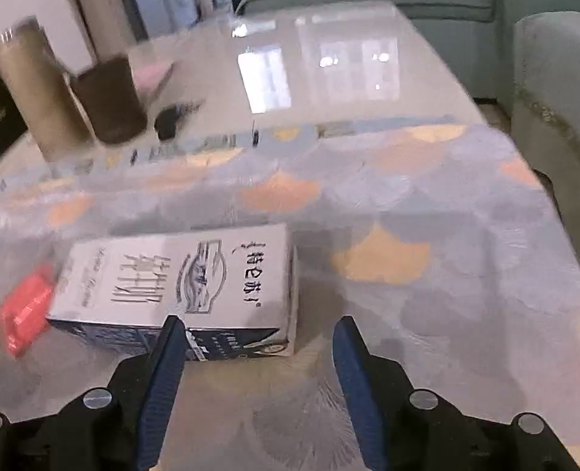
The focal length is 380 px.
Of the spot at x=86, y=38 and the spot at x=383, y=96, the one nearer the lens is the spot at x=383, y=96.
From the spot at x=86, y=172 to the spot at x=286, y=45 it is 0.373 metres.
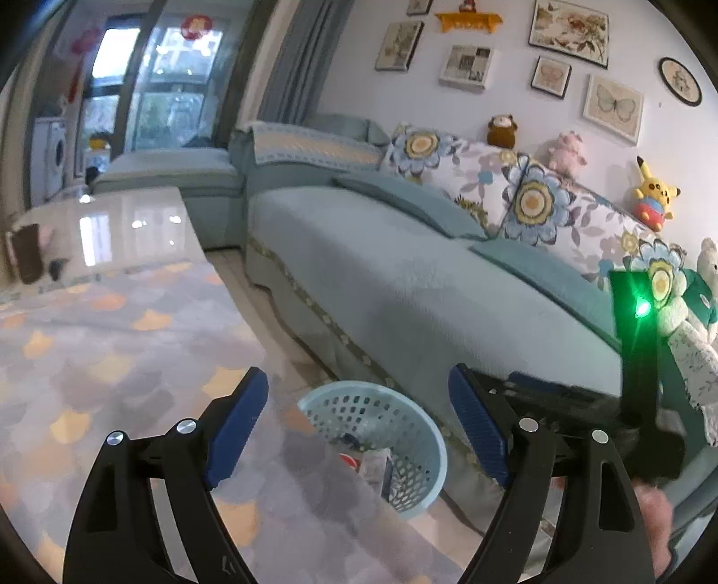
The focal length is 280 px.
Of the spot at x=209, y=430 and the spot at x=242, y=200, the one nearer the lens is the spot at x=209, y=430.
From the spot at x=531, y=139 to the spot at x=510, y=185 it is 0.399 metres.
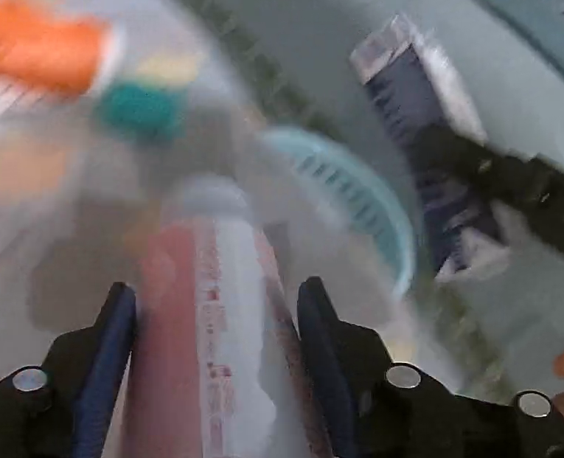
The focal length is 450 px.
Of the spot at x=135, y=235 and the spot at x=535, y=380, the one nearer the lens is the spot at x=135, y=235.
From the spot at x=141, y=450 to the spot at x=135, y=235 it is 0.163 metres.
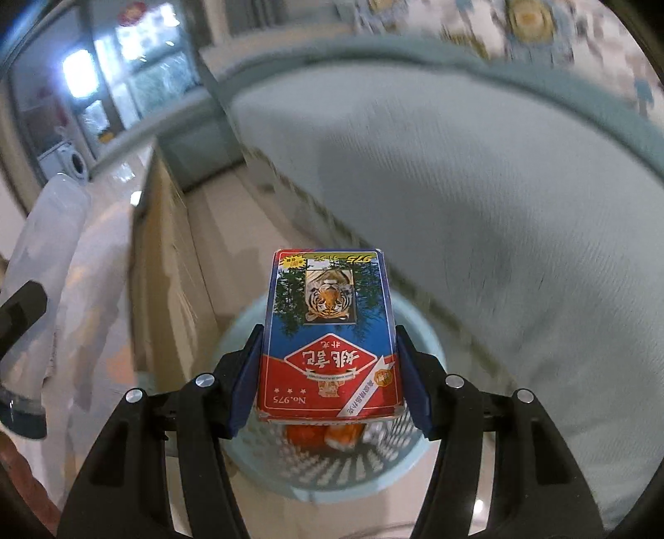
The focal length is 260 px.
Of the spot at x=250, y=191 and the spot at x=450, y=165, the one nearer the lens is the spot at x=450, y=165.
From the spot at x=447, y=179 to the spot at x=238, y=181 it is 1.028 metres.
